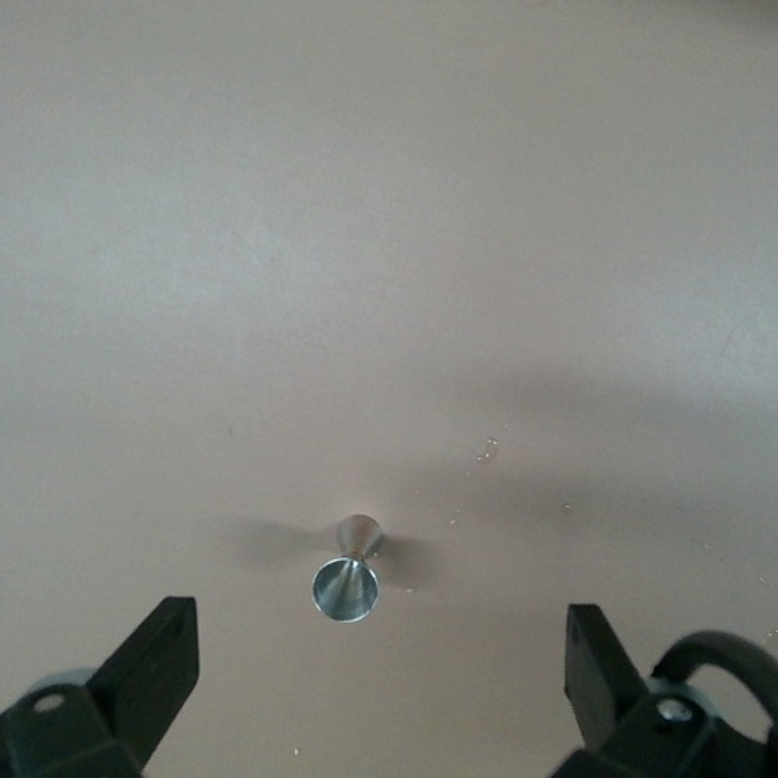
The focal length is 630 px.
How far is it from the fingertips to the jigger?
Roughly 31 centimeters

